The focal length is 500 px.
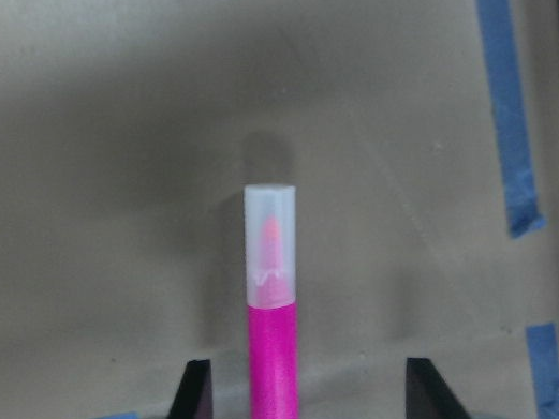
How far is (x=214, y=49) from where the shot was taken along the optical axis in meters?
0.149

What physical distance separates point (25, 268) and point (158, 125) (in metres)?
0.063

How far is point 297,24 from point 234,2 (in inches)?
0.78

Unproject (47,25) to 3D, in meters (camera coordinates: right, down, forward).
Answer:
(-0.069, -0.055, 0.146)

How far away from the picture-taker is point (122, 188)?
155 mm

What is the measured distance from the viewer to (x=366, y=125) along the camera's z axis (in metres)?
0.155

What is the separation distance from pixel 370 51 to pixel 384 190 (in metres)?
0.043

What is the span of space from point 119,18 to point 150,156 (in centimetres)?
4.2

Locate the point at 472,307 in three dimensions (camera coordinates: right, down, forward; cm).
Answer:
(6.4, 3.2, 16.6)

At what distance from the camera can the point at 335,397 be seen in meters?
0.169

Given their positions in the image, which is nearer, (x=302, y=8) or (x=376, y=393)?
(x=302, y=8)

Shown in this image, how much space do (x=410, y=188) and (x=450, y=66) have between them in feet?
0.128

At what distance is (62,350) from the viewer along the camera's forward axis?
0.534 ft

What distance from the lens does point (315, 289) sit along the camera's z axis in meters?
0.163

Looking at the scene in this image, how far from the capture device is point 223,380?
0.167 metres

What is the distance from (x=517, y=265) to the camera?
0.165 m

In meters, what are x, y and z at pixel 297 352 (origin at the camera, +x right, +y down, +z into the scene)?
(0.006, 0.048, 0.167)

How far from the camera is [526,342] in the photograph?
169 millimetres
